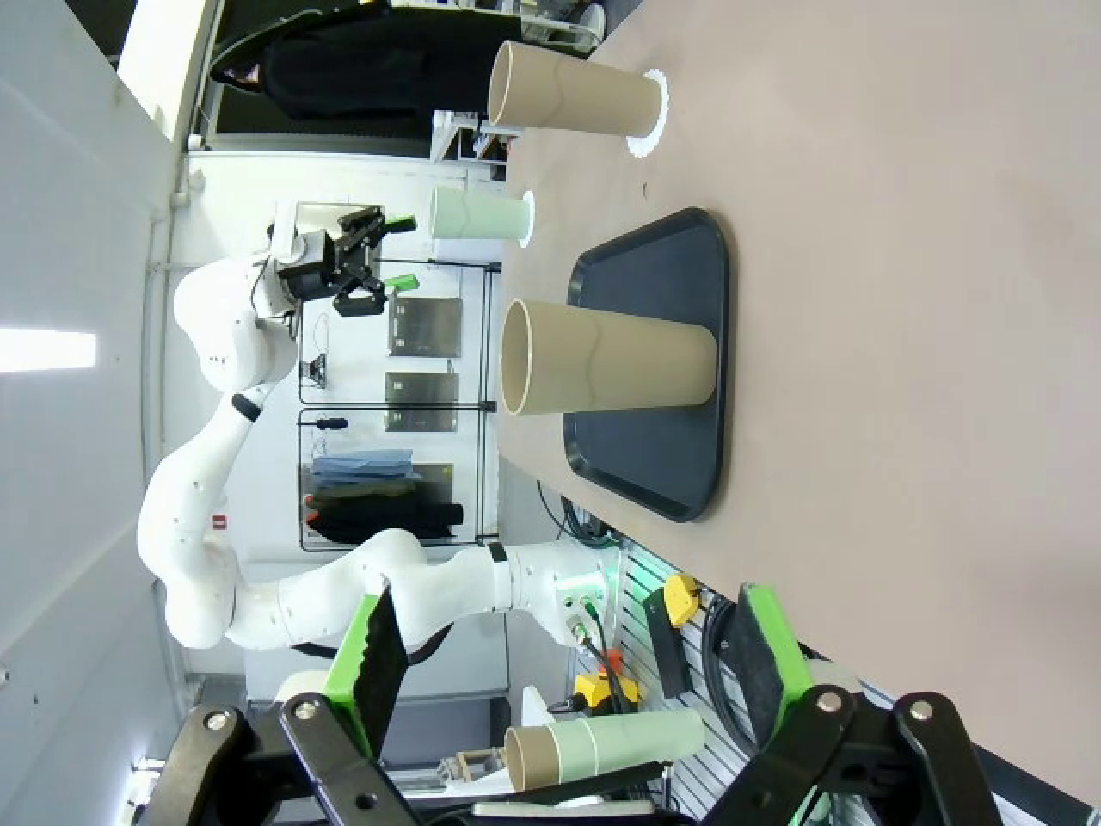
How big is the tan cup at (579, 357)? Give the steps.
Real size ~ 16.9 cm
Edge pixels: (501, 357), (716, 357)
Size in pixels = 716 - 501 = 215 px
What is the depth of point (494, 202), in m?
0.965
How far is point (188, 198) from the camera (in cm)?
379.4
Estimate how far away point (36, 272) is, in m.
2.082
